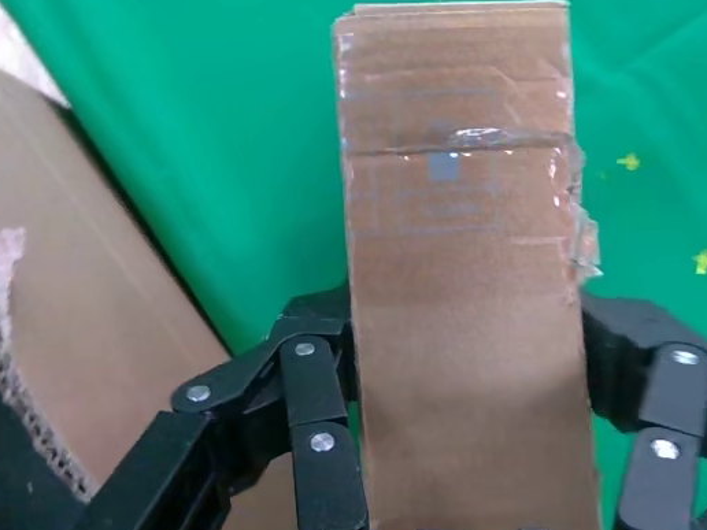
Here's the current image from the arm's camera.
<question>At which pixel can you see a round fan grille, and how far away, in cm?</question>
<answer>no round fan grille in view</answer>
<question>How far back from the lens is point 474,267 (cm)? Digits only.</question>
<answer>12.8</answer>
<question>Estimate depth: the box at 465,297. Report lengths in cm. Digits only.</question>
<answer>12.8</answer>
